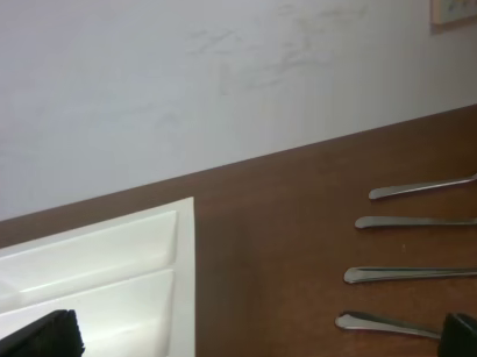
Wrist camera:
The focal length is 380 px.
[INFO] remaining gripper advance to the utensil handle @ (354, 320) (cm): 15.7
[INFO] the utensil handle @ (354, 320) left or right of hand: right
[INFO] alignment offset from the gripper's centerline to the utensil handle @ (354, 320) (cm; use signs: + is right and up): [7.6, -14.5]
